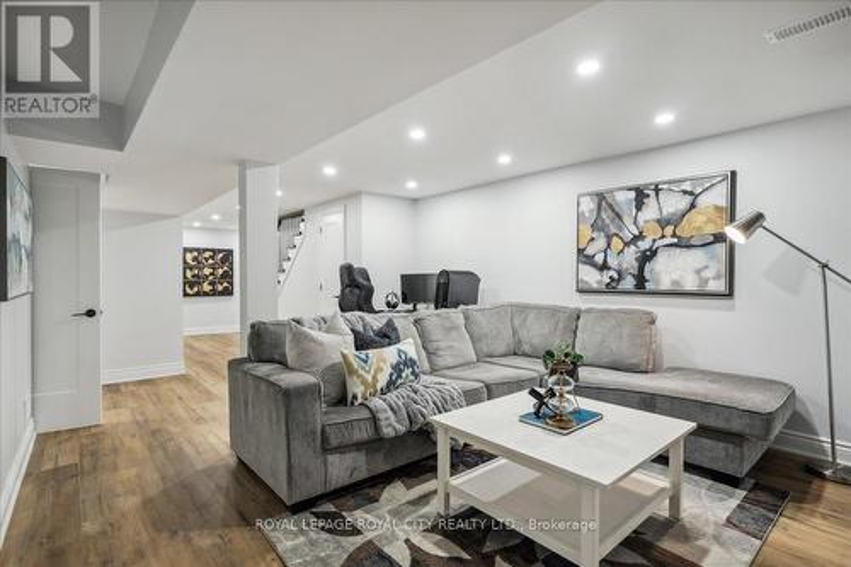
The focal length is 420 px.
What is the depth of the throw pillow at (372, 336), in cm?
281.4
